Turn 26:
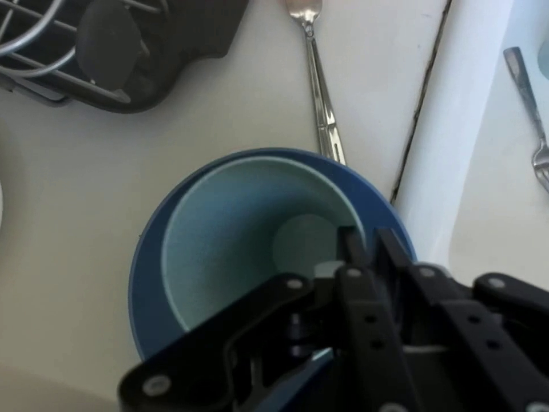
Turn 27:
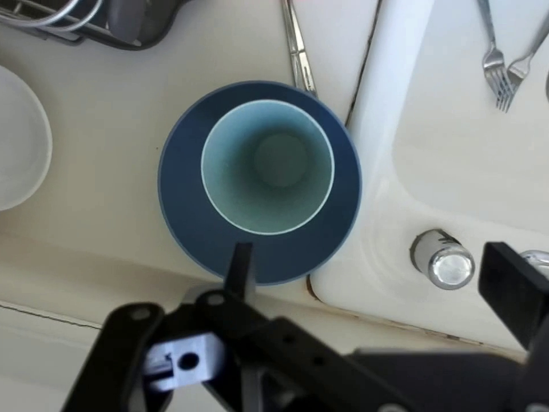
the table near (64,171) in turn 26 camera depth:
32.7 cm.
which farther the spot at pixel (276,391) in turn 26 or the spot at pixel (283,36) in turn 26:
The spot at pixel (283,36) in turn 26.
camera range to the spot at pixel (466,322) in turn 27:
40.7 cm.
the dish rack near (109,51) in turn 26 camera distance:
21.2 cm.
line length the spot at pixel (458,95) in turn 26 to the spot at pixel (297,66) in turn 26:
11.8 cm.
